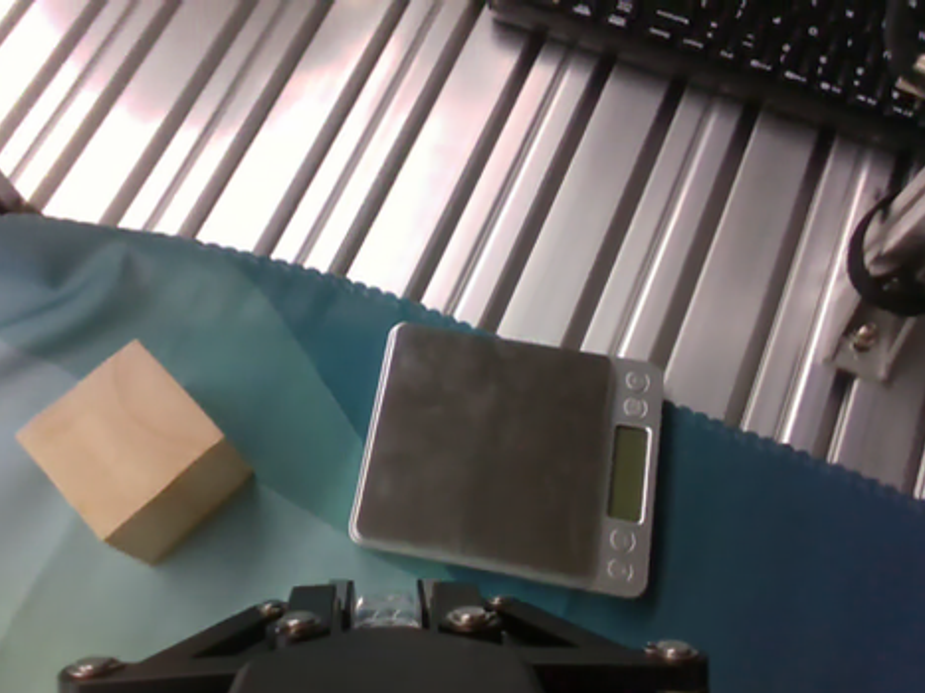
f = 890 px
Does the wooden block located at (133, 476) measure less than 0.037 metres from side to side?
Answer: No.
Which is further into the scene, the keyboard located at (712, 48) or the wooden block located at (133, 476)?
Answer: keyboard
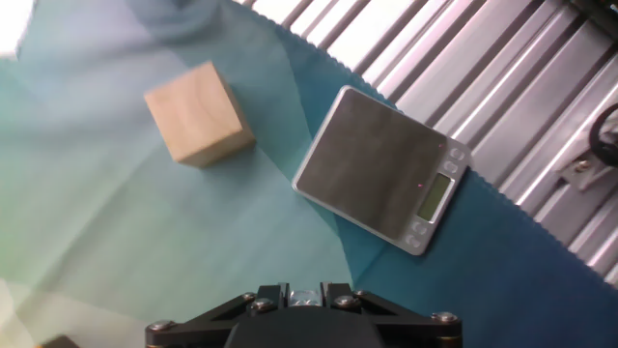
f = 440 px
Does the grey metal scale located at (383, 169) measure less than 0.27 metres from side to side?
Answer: Yes.
